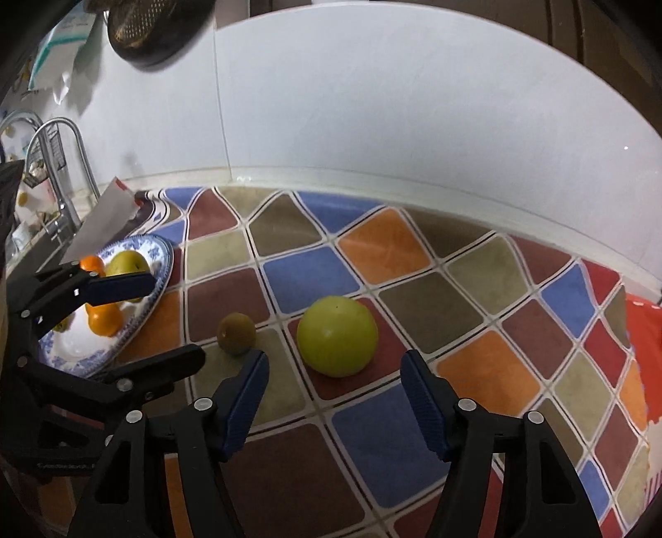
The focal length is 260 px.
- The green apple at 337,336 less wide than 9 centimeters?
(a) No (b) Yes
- (b) Yes
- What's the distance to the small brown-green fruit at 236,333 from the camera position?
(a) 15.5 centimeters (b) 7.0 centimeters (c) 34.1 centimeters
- (a) 15.5 centimeters
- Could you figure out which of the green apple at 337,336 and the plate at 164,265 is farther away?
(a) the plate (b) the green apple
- (a) the plate
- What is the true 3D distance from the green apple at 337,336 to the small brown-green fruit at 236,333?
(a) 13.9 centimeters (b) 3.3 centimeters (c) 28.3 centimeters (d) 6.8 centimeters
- (d) 6.8 centimeters
